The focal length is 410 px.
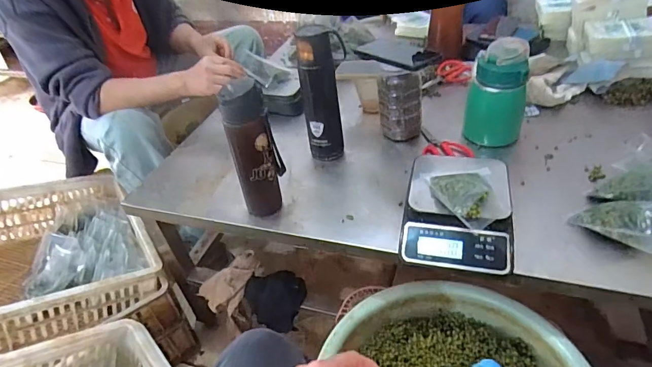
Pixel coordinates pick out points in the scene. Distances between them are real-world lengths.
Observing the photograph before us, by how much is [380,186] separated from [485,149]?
22.9 centimetres

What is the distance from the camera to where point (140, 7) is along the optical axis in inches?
42.96

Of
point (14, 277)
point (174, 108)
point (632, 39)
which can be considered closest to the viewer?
point (632, 39)

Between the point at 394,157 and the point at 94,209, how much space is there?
79.6 cm

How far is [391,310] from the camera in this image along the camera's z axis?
0.68 m

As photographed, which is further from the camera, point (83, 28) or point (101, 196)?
point (101, 196)

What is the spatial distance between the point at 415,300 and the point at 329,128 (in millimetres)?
349

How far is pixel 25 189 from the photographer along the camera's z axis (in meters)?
1.04

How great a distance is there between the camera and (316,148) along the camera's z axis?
0.80m

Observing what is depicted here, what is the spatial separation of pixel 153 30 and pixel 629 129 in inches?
46.36

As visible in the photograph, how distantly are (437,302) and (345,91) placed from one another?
0.56 m

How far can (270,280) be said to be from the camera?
0.84 metres

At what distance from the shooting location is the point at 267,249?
1.24 meters

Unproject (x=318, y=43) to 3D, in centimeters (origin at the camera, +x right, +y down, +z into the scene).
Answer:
(-1.3, -23.5, 68.4)

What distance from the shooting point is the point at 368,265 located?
1156 millimetres

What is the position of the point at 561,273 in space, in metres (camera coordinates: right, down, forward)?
(0.325, 0.125, 0.561)

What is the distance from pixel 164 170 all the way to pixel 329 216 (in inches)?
14.79

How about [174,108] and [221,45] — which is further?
[174,108]

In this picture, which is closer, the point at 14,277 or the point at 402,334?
the point at 402,334

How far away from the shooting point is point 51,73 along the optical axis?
88.4 cm

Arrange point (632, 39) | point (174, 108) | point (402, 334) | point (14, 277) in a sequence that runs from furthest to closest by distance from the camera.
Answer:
point (174, 108)
point (14, 277)
point (632, 39)
point (402, 334)

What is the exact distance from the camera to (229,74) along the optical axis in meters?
0.88

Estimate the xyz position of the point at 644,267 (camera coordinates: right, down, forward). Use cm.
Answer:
(41.6, 11.0, 53.2)
